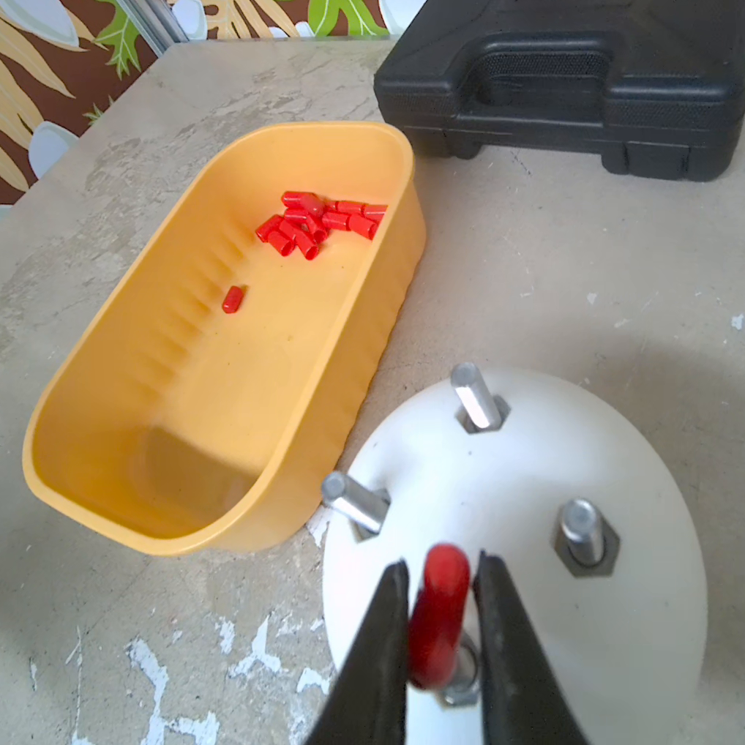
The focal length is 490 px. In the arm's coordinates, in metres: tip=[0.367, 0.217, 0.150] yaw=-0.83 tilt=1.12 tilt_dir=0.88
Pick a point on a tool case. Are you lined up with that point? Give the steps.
Tool case: pixel (581, 40)
Spot straight below the gripper: (442, 590)
Gap right in the image ≈ 0.067 m
Gap up in the image ≈ 0.281 m
Image right, in the arm's axes = (cos(yaw), sin(yaw)) = (cos(-0.83), sin(-0.83)) = (0.675, -0.738)
Image up, in the arm's axes = (-sin(yaw), cos(yaw)) = (0.738, 0.675)
Move = gap right × image right + gap up × image up = 0.067 × (0.675, -0.738) + 0.281 × (0.738, 0.675) = (0.253, 0.140) m
New position = tip + move = (0.367, 0.217) + (0.253, 0.140) = (0.620, 0.357) m
Length of the move = √(0.253² + 0.140²) = 0.289 m
Lined up (within 0.02 m)? 0.289 ≥ 0.02, so no
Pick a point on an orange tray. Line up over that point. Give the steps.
Orange tray: pixel (195, 412)
Spot straight below the gripper: (442, 590)
Gap right in the image ≈ -0.200 m
Gap up in the image ≈ 0.121 m
Image right, in the arm's axes = (cos(yaw), sin(yaw)) = (cos(-0.83), sin(-0.83)) = (0.675, -0.738)
Image up, in the arm's axes = (-sin(yaw), cos(yaw)) = (0.738, 0.675)
Move = gap right × image right + gap up × image up = -0.200 × (0.675, -0.738) + 0.121 × (0.738, 0.675) = (-0.046, 0.229) m
New position = tip + move = (0.367, 0.217) + (-0.046, 0.229) = (0.321, 0.446) m
Length of the move = √((-0.046)² + 0.229²) = 0.234 m
Lined up to begin with (within 0.02 m)? 0.234 ≥ 0.02, so no
